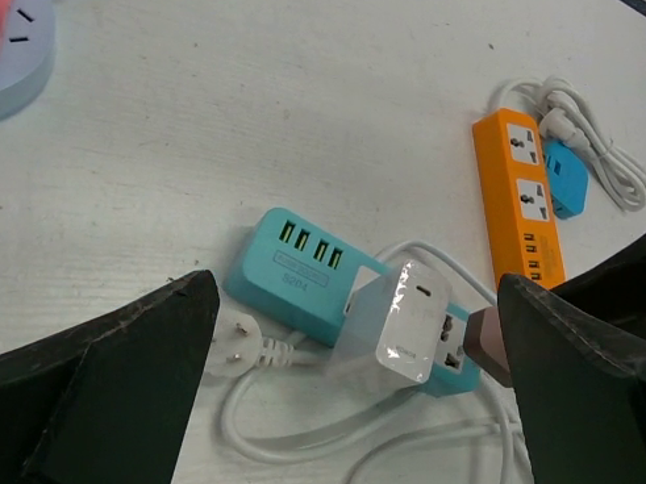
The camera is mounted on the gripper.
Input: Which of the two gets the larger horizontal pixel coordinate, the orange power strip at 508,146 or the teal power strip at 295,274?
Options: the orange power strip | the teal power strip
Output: the orange power strip
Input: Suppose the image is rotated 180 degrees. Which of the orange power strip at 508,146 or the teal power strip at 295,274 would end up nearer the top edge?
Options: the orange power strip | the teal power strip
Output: the teal power strip
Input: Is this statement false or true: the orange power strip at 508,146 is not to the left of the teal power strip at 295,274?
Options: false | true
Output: true
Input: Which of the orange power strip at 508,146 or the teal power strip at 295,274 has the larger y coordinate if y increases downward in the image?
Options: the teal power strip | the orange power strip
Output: the teal power strip
